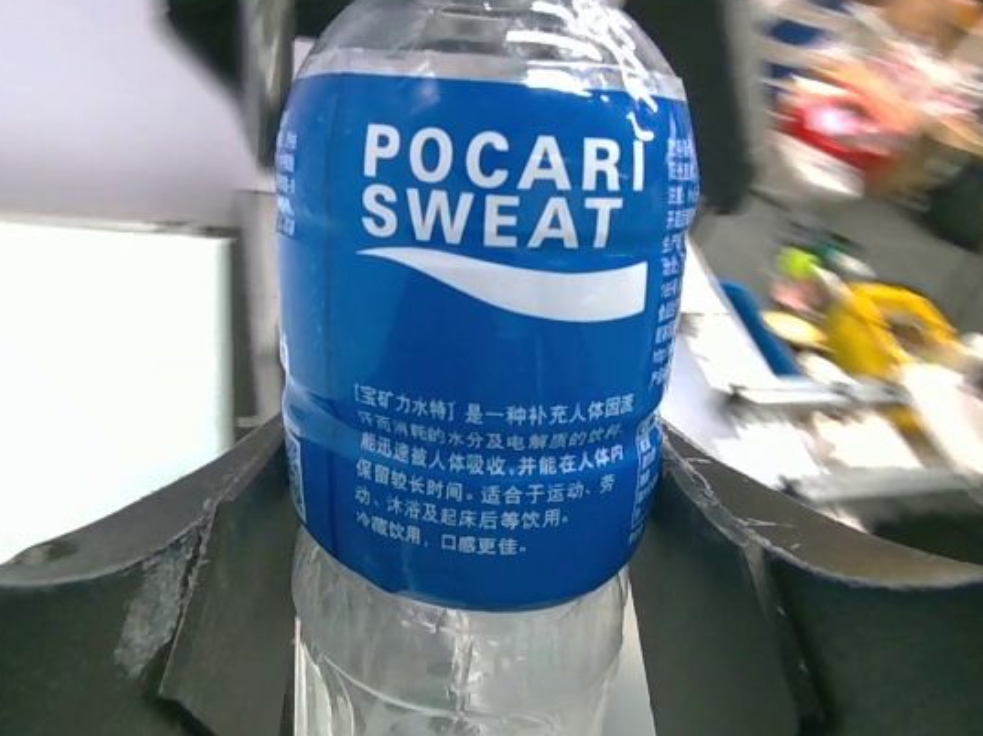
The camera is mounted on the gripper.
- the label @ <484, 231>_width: 2.2 inches
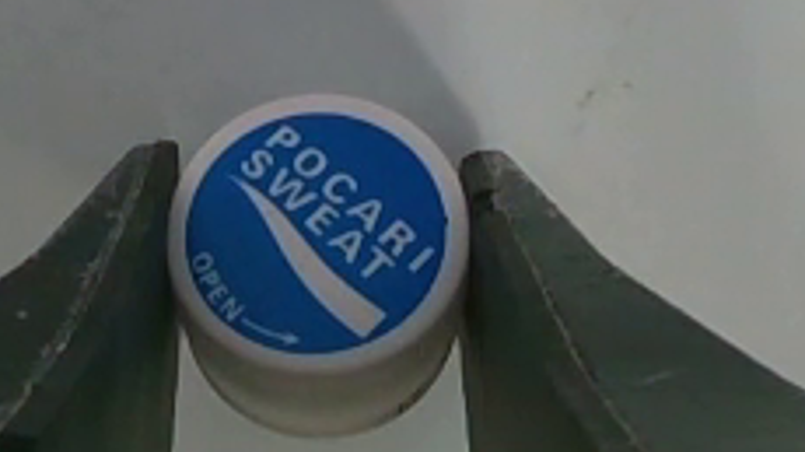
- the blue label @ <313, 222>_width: 0.9 inches
